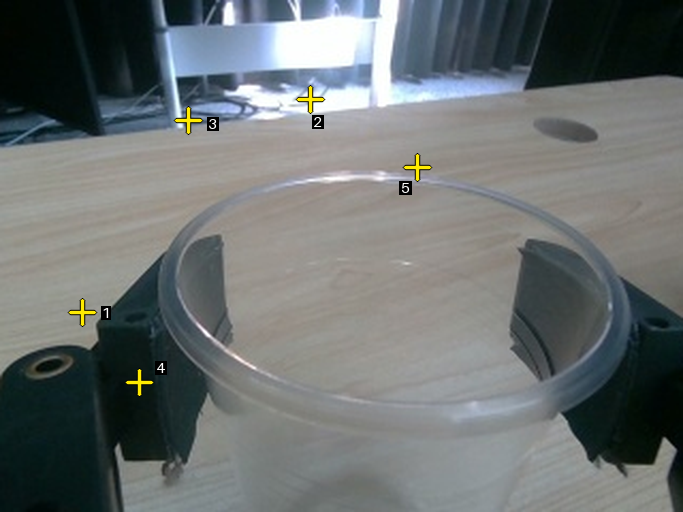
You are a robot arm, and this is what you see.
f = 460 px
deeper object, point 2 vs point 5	Point 2.
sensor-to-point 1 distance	19 centimetres.
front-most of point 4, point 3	Point 4.
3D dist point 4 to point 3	186 centimetres.
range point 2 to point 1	197 centimetres.
